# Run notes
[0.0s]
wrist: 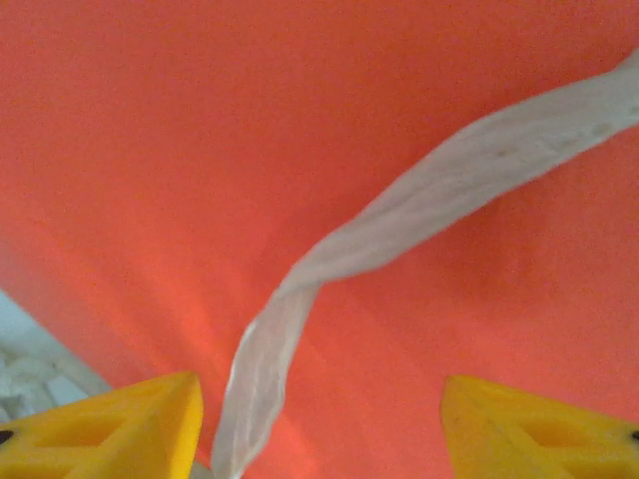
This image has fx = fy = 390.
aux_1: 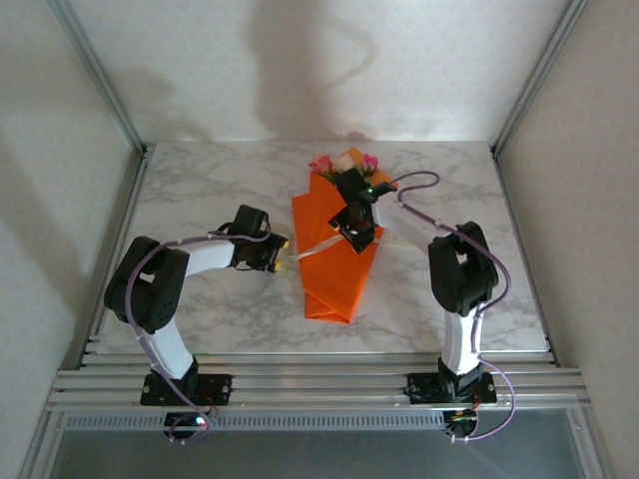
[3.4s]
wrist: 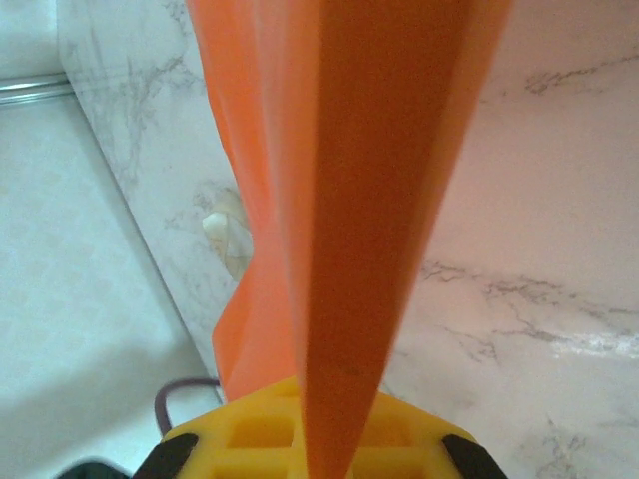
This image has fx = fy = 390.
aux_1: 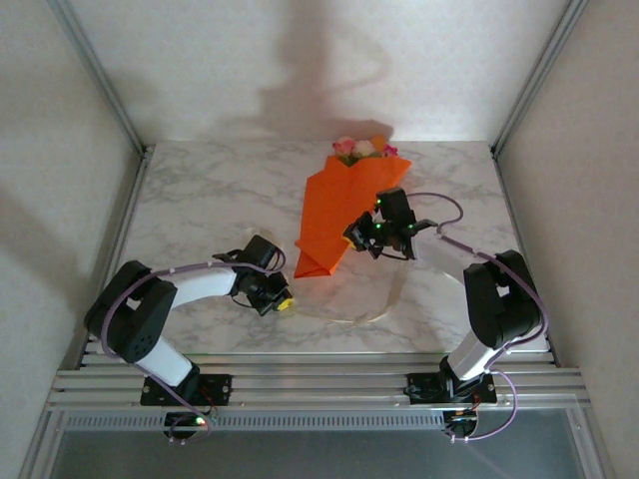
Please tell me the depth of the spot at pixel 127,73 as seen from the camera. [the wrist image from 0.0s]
about 11.6 cm

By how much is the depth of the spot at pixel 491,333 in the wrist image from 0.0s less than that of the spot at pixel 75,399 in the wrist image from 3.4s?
49.7 cm

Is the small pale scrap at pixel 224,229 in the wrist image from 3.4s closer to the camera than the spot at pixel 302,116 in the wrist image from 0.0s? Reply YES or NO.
NO

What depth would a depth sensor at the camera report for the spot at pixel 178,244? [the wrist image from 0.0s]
about 13.7 cm

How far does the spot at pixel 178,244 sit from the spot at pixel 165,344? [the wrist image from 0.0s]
about 5.0 cm

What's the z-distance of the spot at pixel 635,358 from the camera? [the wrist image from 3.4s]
about 13.8 cm

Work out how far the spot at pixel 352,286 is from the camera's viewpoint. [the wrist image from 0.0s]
about 12.3 cm

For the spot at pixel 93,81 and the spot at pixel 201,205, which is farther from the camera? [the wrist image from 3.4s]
the spot at pixel 93,81

